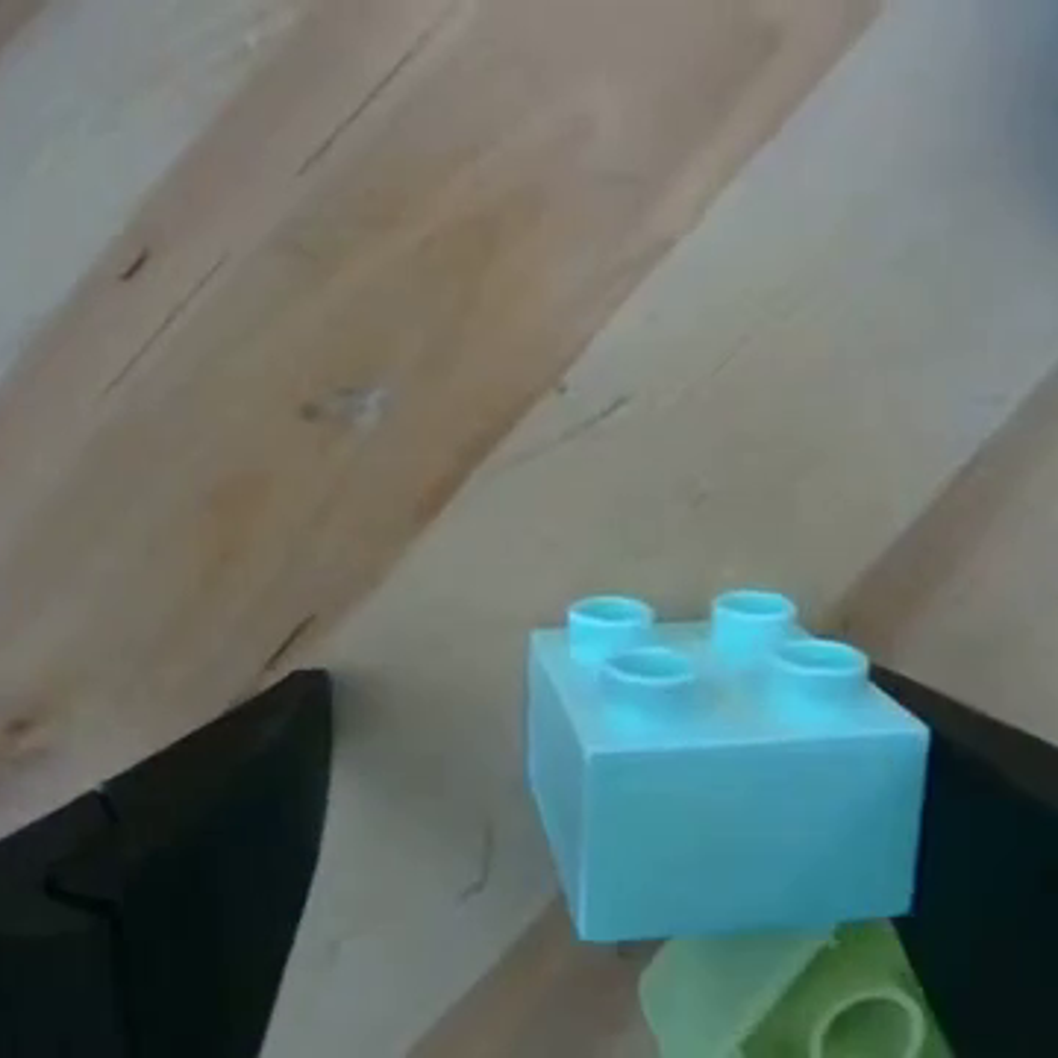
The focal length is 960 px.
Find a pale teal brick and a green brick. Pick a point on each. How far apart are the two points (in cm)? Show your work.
Pale teal brick: pixel (730, 765), depth ≈ 8.0 cm
Green brick: pixel (797, 997), depth ≈ 10.0 cm
Offset in the image plane ≈ 3.2 cm
Depth offset = 10.0 − 8.0 = 2.0 cm
Total distance = √(offset in the image plane² + depth offset²) = √(3.2² + 2.0²) = 3.8 cm
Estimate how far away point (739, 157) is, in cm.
9.9
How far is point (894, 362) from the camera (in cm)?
10.7
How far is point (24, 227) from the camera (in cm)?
9.2
